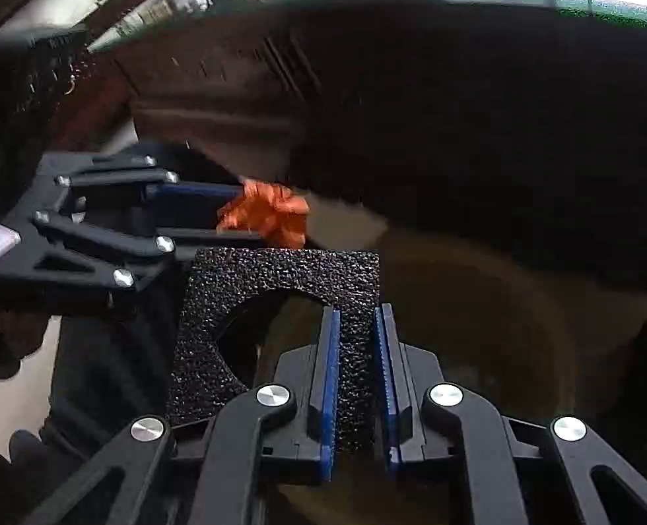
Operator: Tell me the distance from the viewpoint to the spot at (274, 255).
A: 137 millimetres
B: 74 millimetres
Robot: A
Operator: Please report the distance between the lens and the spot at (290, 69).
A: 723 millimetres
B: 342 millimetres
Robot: B
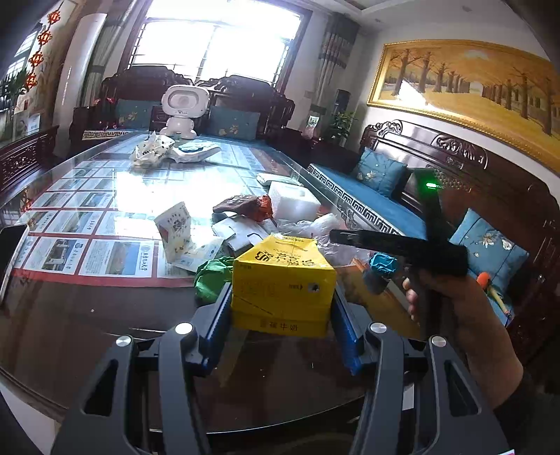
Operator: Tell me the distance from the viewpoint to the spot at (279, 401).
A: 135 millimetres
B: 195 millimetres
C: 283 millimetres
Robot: A
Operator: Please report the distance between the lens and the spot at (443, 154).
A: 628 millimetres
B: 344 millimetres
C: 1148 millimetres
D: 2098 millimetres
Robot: C
